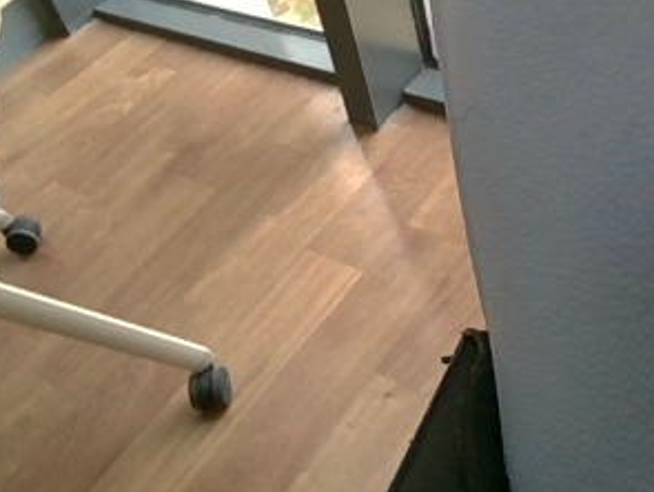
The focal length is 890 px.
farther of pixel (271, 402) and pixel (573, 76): pixel (271, 402)
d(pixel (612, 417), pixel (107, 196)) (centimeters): 130.1
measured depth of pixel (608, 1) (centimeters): 6.4
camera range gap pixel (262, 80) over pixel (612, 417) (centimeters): 138.2
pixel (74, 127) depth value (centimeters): 148.1
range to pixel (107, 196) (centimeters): 132.2
